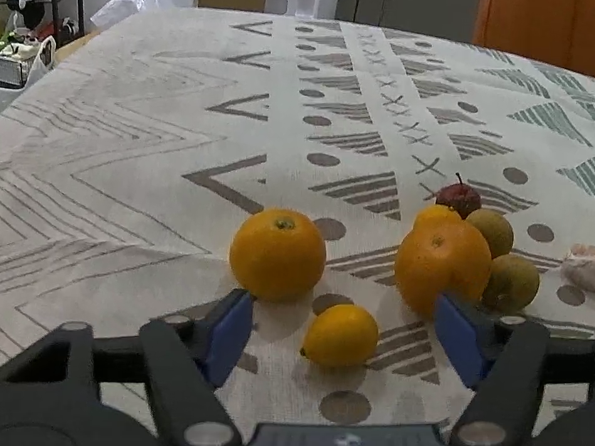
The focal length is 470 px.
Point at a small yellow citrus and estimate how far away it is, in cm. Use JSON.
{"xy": [342, 335], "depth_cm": 16.6}
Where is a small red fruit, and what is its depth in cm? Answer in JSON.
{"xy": [459, 197], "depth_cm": 24.4}
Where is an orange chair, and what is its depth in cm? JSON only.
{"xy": [577, 17], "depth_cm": 76.4}
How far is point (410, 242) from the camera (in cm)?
19.6
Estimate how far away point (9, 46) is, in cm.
126.2
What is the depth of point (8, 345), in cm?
14.1
